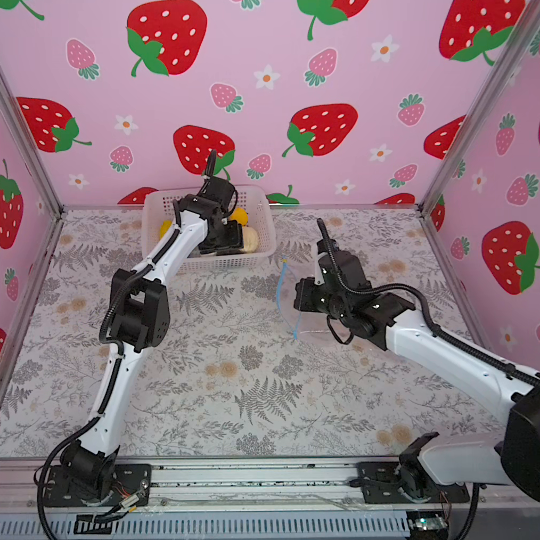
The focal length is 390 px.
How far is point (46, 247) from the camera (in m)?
1.21
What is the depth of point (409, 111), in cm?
103.2
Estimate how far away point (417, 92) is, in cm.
99.3
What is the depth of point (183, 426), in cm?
82.8
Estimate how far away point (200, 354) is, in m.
0.94
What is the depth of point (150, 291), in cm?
62.6
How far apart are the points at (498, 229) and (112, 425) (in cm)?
97.4
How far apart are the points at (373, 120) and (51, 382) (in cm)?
105.0
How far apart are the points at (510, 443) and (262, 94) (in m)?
0.85
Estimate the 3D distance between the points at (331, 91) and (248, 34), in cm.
25.7
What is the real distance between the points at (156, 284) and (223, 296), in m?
0.43
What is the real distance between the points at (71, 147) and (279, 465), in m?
0.96
